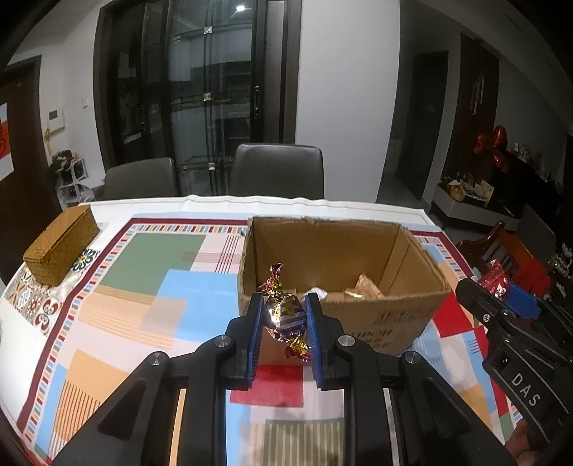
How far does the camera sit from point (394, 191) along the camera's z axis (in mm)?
2677

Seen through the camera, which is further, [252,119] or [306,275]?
[252,119]

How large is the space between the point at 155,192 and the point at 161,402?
0.862 m

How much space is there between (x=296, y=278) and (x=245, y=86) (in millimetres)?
1322

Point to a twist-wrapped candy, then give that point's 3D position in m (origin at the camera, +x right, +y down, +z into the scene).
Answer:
[286,316], at (0.001, 0.037, 0.109)

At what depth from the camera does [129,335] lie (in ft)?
0.932

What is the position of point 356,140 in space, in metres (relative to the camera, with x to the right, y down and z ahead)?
(0.445, -0.636, 1.206)

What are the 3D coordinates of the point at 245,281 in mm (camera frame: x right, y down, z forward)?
(-40, 39, 223)

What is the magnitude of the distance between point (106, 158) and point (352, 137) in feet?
6.288

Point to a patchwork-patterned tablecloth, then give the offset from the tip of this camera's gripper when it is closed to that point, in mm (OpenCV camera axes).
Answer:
[143,287], offset (-282, 53, 241)

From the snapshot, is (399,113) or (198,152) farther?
(399,113)

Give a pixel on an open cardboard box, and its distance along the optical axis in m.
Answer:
(411,309), 0.197 m

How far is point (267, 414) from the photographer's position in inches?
8.64

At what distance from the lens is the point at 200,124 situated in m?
1.284

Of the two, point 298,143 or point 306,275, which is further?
point 298,143

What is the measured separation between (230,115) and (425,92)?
271.4 centimetres

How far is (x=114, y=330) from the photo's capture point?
0.934 feet

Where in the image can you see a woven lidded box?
(60, 247)

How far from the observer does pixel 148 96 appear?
1133 mm

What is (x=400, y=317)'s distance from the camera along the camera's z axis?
0.675ft

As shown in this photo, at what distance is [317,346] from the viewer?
75 millimetres
